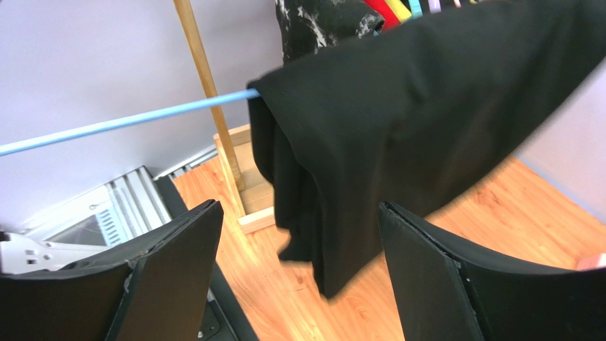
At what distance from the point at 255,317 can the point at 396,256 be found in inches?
19.81

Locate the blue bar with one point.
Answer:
[129, 122]

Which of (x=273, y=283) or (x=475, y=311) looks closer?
(x=475, y=311)

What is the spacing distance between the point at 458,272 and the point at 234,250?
585 mm

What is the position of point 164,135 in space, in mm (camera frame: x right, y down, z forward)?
(-309, -79, 697)

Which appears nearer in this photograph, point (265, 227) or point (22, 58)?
point (22, 58)

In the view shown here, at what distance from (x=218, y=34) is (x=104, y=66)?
0.21 meters

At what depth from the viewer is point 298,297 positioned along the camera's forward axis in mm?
566

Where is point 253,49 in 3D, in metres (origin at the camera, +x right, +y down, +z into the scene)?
(-0.098, -0.259, 0.657)

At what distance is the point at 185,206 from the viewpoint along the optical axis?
0.67 metres

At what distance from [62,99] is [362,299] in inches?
25.05

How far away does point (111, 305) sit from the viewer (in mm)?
64

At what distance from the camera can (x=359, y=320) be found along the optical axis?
54.4 cm

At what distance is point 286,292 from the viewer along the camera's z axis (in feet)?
1.87

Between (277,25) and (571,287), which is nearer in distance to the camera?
(571,287)

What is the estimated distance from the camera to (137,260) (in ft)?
0.25

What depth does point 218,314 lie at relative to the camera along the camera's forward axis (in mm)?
548

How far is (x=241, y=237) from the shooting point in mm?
629

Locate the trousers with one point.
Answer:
(398, 121)
